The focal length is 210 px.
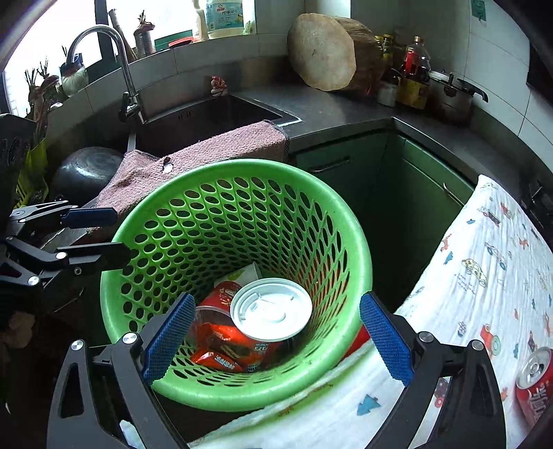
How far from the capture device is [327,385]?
0.128m

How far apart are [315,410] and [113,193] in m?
0.410

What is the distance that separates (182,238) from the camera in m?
0.293

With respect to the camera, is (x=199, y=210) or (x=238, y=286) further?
(x=238, y=286)

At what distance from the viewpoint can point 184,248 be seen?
0.305m

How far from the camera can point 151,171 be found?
12.24 inches

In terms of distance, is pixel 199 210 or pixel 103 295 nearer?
pixel 103 295

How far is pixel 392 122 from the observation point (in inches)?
18.70

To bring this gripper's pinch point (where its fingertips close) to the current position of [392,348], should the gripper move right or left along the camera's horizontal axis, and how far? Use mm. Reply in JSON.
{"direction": "right", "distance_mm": 48}

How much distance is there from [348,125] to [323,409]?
0.493 m

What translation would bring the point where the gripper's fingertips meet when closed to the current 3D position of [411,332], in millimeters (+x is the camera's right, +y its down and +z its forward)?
(56, 5, -59)

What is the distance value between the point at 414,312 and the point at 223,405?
172mm

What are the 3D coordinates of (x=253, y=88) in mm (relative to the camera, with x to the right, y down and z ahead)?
(-80, -519, 623)

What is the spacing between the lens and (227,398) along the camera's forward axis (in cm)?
10.6

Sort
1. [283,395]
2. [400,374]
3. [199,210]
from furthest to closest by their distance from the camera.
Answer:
[199,210], [283,395], [400,374]

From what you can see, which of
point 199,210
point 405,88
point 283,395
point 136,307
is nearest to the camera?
point 283,395

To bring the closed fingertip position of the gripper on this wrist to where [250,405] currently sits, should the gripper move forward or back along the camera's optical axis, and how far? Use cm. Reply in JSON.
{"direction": "back", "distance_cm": 2.6}

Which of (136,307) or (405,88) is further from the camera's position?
(405,88)

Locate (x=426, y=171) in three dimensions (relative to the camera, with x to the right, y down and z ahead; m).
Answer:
(0.418, -0.178, 0.463)

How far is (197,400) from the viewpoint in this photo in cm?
10.4

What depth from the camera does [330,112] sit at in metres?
0.455

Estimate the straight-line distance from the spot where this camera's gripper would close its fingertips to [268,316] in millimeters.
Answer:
129

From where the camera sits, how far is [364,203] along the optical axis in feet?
2.301

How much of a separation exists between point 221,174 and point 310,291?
216 millimetres

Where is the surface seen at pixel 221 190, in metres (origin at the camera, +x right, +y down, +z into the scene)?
(-0.075, -0.061, 0.284)

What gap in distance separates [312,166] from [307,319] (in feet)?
1.107

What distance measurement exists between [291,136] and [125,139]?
0.557 metres
